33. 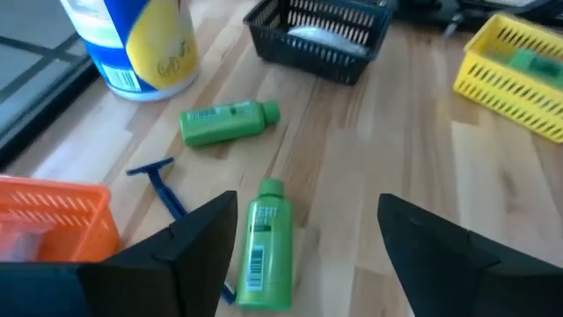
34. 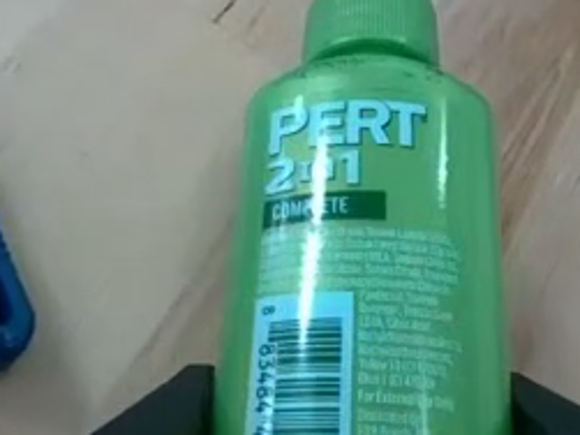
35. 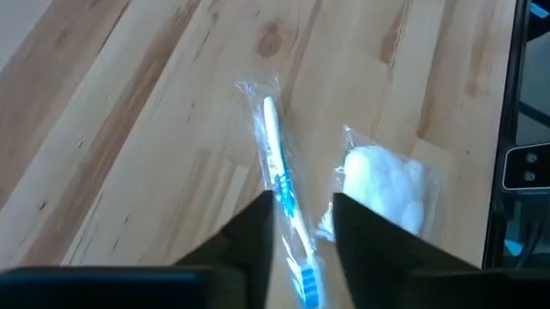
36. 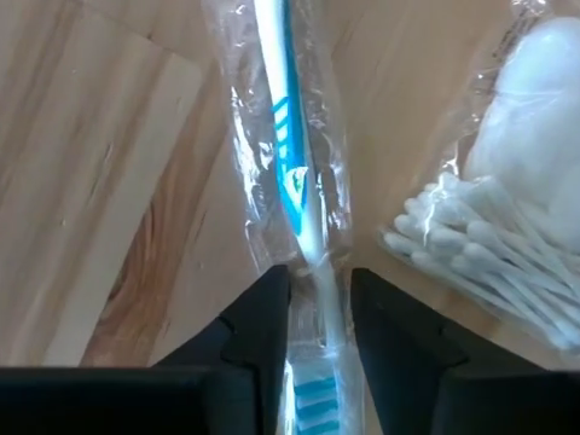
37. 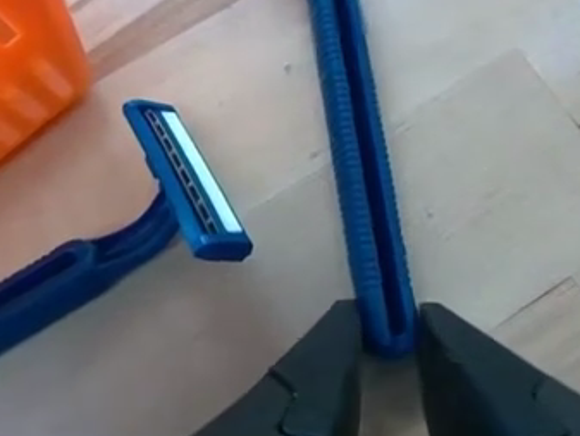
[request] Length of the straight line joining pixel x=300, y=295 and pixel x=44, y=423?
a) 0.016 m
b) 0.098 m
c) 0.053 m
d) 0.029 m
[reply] c)
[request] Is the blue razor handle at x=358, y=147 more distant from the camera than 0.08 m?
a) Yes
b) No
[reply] a)
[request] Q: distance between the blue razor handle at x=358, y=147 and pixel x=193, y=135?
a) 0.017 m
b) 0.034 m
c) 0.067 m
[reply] b)
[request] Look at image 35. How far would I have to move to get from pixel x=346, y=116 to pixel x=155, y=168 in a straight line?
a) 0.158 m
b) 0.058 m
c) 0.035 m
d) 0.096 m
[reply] a)
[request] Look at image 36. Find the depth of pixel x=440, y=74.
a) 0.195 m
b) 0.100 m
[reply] b)
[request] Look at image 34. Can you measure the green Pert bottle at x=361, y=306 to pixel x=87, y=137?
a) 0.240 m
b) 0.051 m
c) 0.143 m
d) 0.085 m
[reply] b)
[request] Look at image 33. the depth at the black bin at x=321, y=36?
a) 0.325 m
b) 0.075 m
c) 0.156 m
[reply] a)
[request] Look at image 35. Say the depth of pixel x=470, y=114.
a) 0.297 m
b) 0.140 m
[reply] a)
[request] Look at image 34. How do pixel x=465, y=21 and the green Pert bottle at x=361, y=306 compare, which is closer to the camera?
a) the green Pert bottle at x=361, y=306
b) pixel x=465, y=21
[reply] a)
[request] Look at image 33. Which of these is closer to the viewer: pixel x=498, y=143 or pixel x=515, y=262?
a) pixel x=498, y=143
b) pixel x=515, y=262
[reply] b)
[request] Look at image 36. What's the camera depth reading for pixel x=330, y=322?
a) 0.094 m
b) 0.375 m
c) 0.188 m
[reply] a)
